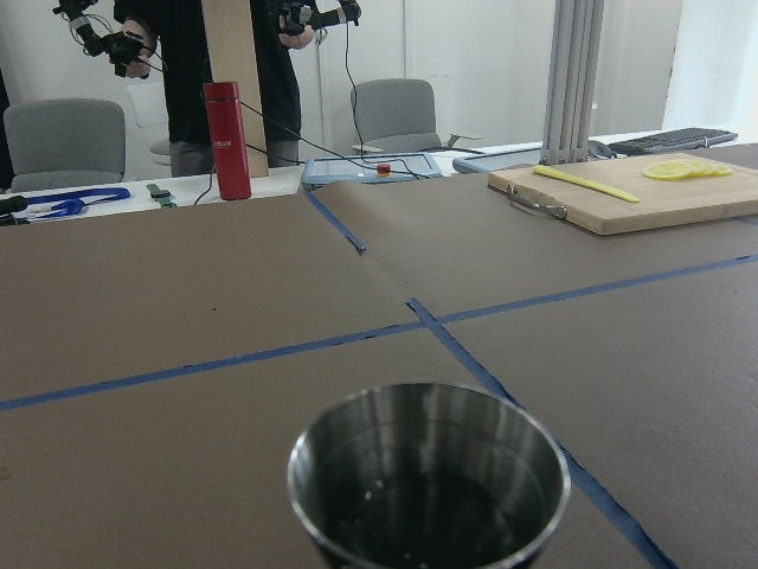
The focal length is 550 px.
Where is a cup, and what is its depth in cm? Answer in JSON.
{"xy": [415, 474], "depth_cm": 20.4}
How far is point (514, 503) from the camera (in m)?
0.189
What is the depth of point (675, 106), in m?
2.440
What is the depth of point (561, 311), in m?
0.405
